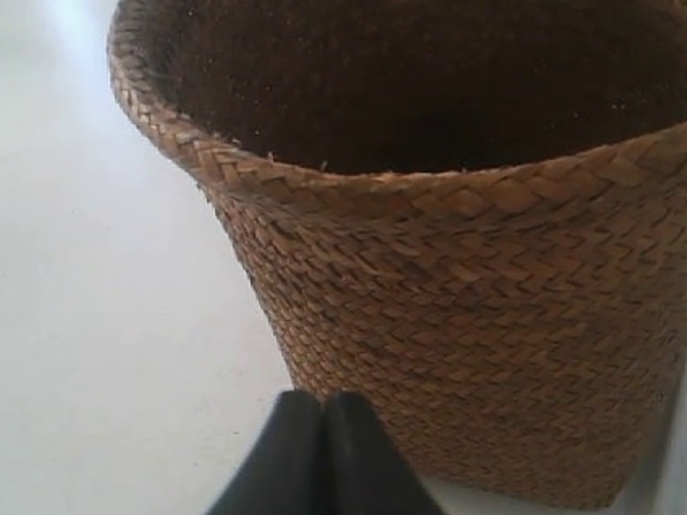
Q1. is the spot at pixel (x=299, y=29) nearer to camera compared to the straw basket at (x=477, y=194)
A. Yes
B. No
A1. B. No

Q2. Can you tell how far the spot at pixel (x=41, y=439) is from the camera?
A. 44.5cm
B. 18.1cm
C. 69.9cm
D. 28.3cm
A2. A. 44.5cm

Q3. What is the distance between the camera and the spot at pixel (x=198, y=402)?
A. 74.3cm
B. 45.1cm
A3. B. 45.1cm

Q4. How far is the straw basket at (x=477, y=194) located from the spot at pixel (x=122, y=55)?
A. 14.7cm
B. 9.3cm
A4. A. 14.7cm

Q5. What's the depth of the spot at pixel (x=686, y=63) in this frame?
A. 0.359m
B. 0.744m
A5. A. 0.359m

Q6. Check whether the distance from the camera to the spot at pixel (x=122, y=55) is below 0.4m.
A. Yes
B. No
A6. A. Yes

